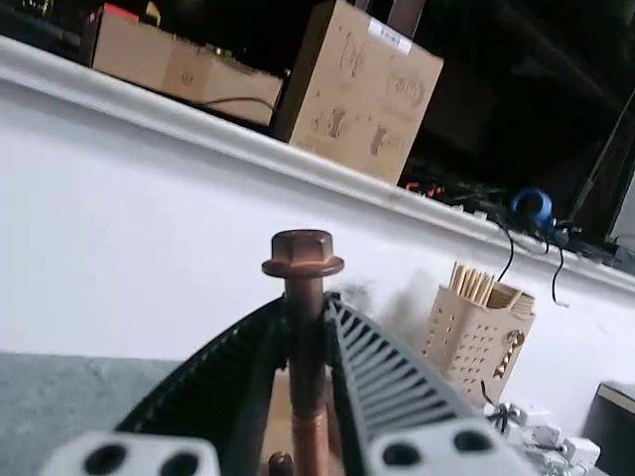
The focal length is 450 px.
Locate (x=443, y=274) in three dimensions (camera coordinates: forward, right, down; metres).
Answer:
(0.827, 0.232, 0.061)

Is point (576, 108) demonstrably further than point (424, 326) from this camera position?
Yes

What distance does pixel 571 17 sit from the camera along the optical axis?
3.983 ft

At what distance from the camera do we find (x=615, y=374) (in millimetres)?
1130

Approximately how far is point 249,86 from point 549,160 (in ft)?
3.193

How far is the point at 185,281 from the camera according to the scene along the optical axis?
600mm

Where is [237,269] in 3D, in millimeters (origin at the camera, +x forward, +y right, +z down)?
(632, -113, 40)

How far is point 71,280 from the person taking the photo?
1.761ft

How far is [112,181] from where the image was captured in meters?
0.537

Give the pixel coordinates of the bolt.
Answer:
(302, 260)

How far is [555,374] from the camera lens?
1.016m

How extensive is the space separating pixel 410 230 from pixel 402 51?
29.4 cm

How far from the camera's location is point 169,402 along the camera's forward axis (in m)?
0.091

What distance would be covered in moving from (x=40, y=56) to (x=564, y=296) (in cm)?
102.4

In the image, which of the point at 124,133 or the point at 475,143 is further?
the point at 475,143

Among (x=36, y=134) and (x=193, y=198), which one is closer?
(x=36, y=134)

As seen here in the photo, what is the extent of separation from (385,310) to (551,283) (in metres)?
0.426

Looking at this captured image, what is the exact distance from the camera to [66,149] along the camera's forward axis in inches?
20.08
